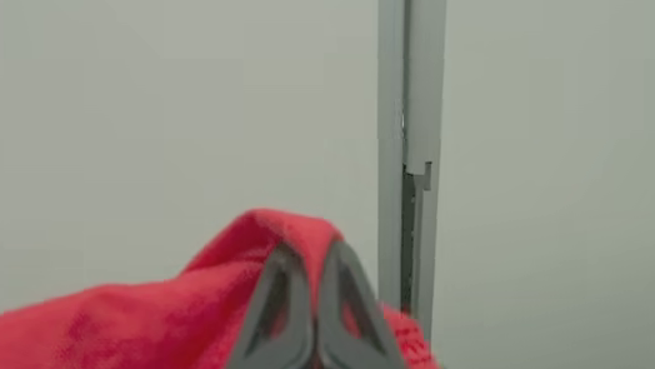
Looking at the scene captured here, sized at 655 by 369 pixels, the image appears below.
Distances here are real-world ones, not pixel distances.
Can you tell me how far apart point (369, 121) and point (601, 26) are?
0.971 feet

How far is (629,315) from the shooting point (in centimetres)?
83.3

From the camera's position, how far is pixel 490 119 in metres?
0.727

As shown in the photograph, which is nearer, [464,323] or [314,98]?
[314,98]

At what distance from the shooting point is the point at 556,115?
0.740m

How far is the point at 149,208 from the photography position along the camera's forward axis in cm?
67.6

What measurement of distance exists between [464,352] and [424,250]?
6.28 inches

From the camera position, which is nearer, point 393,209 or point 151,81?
point 151,81

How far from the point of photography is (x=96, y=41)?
625 millimetres

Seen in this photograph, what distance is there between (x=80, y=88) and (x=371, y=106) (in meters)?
0.313

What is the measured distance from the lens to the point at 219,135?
674mm

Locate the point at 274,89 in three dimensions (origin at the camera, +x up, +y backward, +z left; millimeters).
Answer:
(103, -675, 57)

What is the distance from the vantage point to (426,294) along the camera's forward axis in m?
0.769

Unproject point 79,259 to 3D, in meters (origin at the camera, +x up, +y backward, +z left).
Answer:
(-0.083, -0.671, 0.273)

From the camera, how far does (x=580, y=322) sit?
821 millimetres

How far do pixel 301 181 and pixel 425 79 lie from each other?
18.3 cm

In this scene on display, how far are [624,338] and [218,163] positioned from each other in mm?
608

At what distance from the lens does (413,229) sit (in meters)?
0.758

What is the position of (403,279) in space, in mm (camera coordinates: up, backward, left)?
(-121, -776, -97)

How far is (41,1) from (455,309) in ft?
1.927

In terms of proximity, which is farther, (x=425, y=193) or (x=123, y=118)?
(x=425, y=193)
